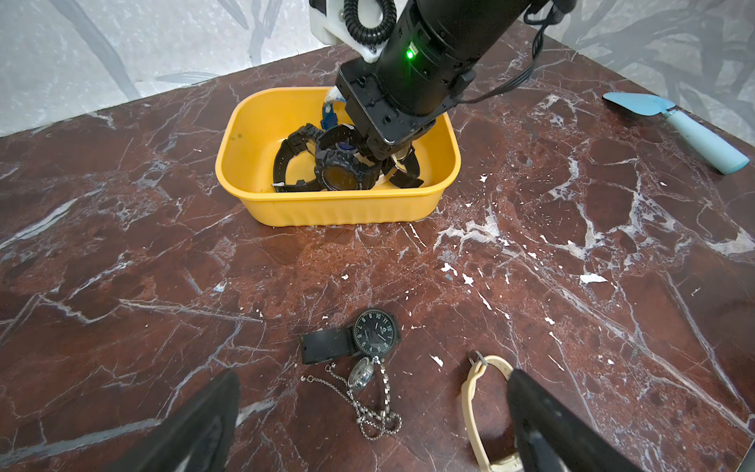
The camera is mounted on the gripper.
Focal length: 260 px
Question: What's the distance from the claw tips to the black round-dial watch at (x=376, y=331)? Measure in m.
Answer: The gap is 0.145 m.

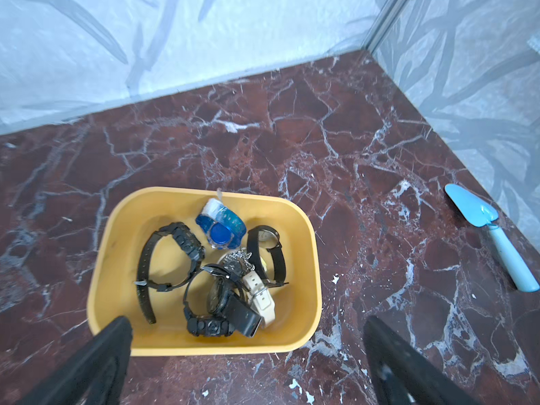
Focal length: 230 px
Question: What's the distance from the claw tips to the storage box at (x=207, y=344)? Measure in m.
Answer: The gap is 0.173 m.

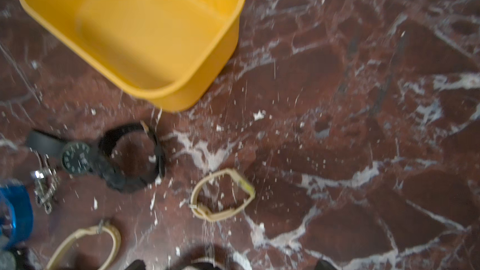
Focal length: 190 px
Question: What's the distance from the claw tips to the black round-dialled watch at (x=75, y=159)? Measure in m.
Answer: The gap is 0.243 m.

